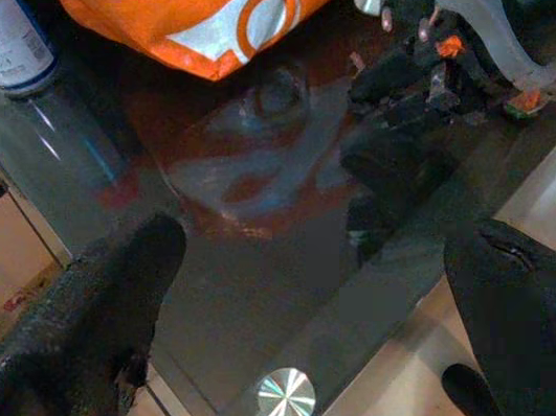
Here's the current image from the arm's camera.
Could you work out the distance between the surface at 38,23 and the surface at 512,342? Roughly is fine. Tell me briefly. -> Roughly 432 mm.
How far off is the surface at 365,279 from whoever took this picture? Roughly is fine. Tell me briefly. -> Depth: 233 mm.
Identify whichever of the surface at 238,327 and the surface at 26,86 lies farther from the camera. Tell me briefly. -> The surface at 26,86, by depth.
dist the surface at 289,392 to the surface at 13,55? Roughly is fine. Tell me briefly. -> Best guess: 355 mm.
